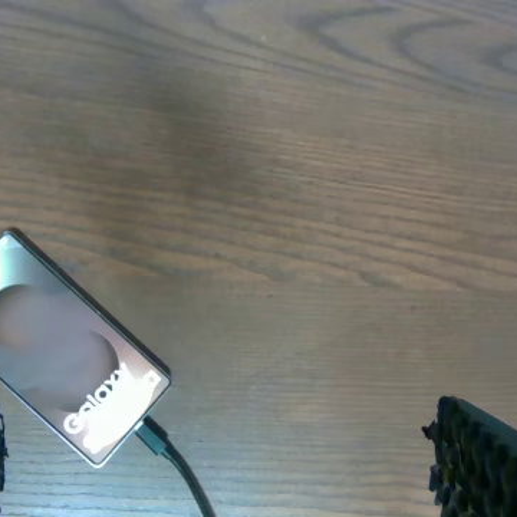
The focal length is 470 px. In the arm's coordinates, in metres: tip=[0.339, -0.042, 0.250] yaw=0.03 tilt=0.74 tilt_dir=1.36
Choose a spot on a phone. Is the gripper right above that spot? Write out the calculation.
Phone: at (17, 313)
Spot straight below the gripper: (152, 394)
Offset right in the image ≈ -0.097 m
Offset up in the image ≈ 0.054 m
Image right, in the arm's axes = (cos(yaw), sin(yaw)) = (cos(0.03), sin(0.03)) = (1.000, 0.030)
Image up, in the arm's axes = (-sin(yaw), cos(yaw)) = (-0.030, 1.000)
Move = offset right · image right + offset up · image up = -0.097 · (1.000, 0.030) + 0.054 · (-0.030, 1.000) = (-0.099, 0.051) m
Goal = tip + move = (0.339, -0.042) + (-0.099, 0.051) = (0.240, 0.009) m
Distance to move = √((-0.099)² + 0.051²) = 0.111 m
Lined up (within 0.02 m)? 0.111 ≥ 0.02, so no
